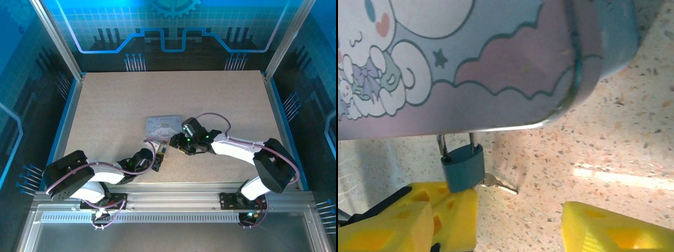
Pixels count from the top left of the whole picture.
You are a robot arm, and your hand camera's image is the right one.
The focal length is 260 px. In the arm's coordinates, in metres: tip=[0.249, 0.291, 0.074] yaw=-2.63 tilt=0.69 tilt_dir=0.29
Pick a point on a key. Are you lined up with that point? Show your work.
Key: at (500, 186)
Spot straight below the gripper: (569, 154)
Offset right in the picture ≈ -0.048 m
Offset up in the picture ≈ -0.038 m
Picture right, in the arm's axes = (cos(yaw), sin(yaw)) = (cos(-2.63), sin(-2.63)) = (-0.872, -0.490)
Picture up, in the arm's axes = (-sin(yaw), cos(yaw)) = (0.490, -0.872)
Move = offset right × picture right + offset up × picture up = -0.048 × (-0.872, -0.490) + (-0.038) × (0.490, -0.872) = (0.023, 0.057) m
Target = tip + move = (0.249, 0.291) + (0.023, 0.057) = (0.272, 0.348) m
Length of the move = √(0.023² + 0.057²) = 0.061 m
Lined up (within 0.02 m)? 0.061 ≥ 0.02, so no
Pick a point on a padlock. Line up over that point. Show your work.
Padlock: at (463, 166)
Spot straight below the gripper: (569, 154)
Offset right in the picture ≈ -0.047 m
Offset up in the picture ≈ -0.008 m
Picture right, in the arm's axes = (cos(yaw), sin(yaw)) = (cos(-2.63), sin(-2.63)) = (-0.872, -0.490)
Picture up, in the arm's axes = (-sin(yaw), cos(yaw)) = (0.490, -0.872)
Move = offset right × picture right + offset up × picture up = -0.047 × (-0.872, -0.490) + (-0.008) × (0.490, -0.872) = (0.037, 0.030) m
Target = tip + move = (0.249, 0.291) + (0.037, 0.030) = (0.286, 0.321) m
Length of the move = √(0.037² + 0.030²) = 0.048 m
Lined up already (within 0.02 m)? 0.048 ≥ 0.02, so no
